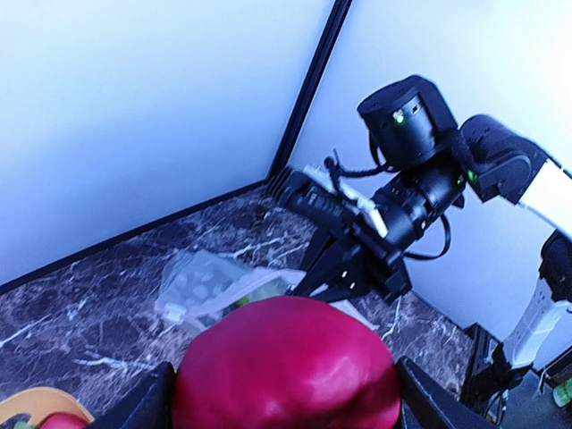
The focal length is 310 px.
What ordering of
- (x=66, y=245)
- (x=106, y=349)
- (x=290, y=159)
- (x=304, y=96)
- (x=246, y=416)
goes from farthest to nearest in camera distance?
(x=290, y=159) → (x=304, y=96) → (x=66, y=245) → (x=106, y=349) → (x=246, y=416)

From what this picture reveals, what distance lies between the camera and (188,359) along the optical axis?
3.35 inches

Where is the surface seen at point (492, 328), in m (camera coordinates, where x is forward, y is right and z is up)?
(0.649, 0.576, -0.304)

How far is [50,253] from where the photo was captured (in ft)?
1.440

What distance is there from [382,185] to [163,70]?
1.854 ft

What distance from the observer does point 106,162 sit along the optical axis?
452mm

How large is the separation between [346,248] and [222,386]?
0.585ft

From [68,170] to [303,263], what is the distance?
0.391 m

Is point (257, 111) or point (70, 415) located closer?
point (70, 415)

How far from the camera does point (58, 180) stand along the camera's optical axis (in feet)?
1.282

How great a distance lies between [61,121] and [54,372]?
35.2cm

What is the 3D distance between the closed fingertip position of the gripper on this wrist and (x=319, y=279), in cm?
15.4

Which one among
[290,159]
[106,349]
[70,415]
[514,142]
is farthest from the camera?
[290,159]

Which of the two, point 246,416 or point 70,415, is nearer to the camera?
point 246,416

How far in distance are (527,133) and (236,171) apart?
701 mm

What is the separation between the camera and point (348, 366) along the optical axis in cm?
7.3

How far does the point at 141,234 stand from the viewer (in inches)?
22.35

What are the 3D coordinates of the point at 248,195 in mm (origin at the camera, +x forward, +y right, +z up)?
(791, -78, 53)

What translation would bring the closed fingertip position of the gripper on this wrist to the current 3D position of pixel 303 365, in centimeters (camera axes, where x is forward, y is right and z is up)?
(-2.2, 0.4, 1.6)

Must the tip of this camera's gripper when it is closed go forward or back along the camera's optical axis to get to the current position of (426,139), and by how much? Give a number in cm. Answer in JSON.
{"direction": "forward", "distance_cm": 13.1}

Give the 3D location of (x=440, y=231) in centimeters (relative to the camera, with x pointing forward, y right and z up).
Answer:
(68.0, 39.7, -3.7)

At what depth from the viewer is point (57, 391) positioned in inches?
8.36

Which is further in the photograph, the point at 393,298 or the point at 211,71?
the point at 211,71

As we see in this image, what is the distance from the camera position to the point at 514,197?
221mm

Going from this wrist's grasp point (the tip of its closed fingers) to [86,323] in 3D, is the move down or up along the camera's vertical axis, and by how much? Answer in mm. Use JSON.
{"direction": "down", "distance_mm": 110}

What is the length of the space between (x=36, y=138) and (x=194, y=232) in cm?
36.8

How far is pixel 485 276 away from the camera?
635 millimetres
